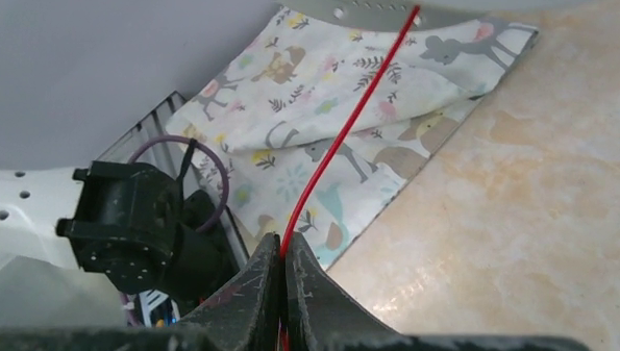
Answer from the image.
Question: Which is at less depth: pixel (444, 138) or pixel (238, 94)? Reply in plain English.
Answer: Of the two, pixel (444, 138) and pixel (238, 94), the one nearest the camera is pixel (444, 138).

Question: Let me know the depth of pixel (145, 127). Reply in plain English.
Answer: Pixel (145, 127) appears at a camera distance of 639 millimeters.

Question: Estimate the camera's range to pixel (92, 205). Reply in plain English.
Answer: The distance from the camera to pixel (92, 205) is 325 millimeters.

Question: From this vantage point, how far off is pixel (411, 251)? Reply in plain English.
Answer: The camera is separated from pixel (411, 251) by 347 millimeters.

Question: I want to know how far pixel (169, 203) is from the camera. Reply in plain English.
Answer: Along the camera's viewing axis, pixel (169, 203) is 349 millimeters out.

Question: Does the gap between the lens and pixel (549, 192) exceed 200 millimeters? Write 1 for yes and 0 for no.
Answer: 1

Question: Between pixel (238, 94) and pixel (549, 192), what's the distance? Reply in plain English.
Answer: A string stretched from pixel (238, 94) to pixel (549, 192) would measure 366 millimeters.

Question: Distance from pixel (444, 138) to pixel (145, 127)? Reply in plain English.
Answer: The vector from pixel (145, 127) to pixel (444, 138) has a length of 435 millimeters.

